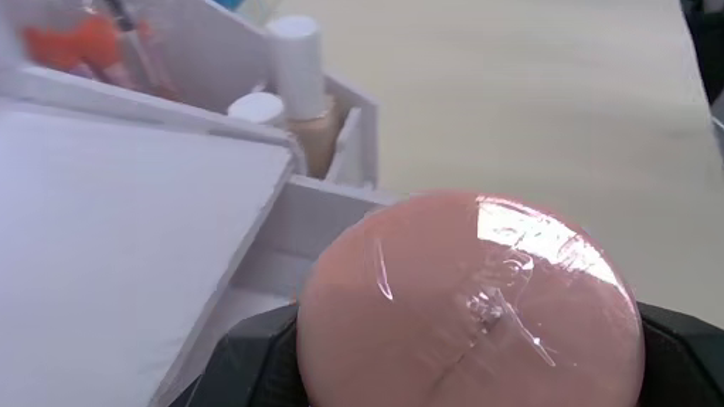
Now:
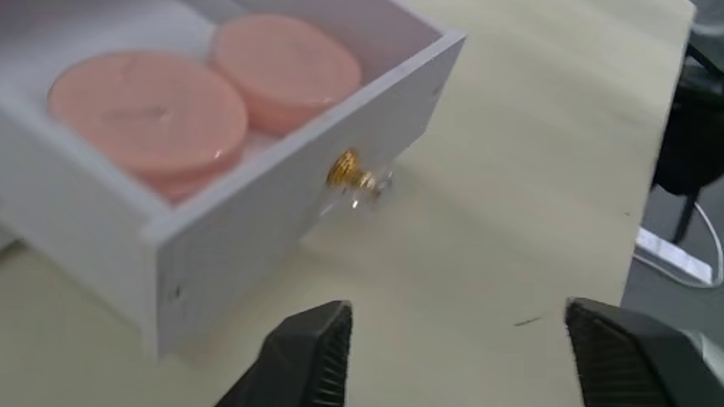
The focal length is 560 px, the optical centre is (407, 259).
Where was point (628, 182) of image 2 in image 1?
[715, 209]
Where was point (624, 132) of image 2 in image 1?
[680, 148]
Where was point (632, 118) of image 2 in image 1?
[680, 127]
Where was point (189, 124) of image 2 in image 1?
out of view
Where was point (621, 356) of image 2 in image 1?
on the gripper
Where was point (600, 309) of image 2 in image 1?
on the gripper
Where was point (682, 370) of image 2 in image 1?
on the gripper
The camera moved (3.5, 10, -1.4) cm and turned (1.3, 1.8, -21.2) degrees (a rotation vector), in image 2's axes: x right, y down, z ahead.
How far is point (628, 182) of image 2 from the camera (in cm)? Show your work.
Match in image 1: (715, 209)
Lens distortion: small
Without the rotation = (715, 209) rotated by (-1.3, -1.8, 21.2) degrees = (688, 332)
Shift in y = 332 - 182 = 150 px
Pixels from centre = 332 - 259 = 73 px
Depth = (focal length · move down - pixels from centre · move ahead) / shift = (560 · 10 - 73 · (-1.4)) / 150 = (5600 - (-102.2)) / 150 = 5702.2 / 150 = 38.0 cm
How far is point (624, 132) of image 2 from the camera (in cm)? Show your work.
Match in image 1: (680, 148)
Lens distortion: small
Without the rotation = (680, 148) rotated by (-1.3, -1.8, 21.2) degrees = (677, 263)
Shift in y = 263 - 132 = 131 px
Pixels from centre = 263 - 259 = 4 px
Depth = (focal length · move down - pixels from centre · move ahead) / shift = (560 · 10 - 4 · (-1.4)) / 131 = (5600 - (-5.6)) / 131 = 5605.6 / 131 = 42.8 cm
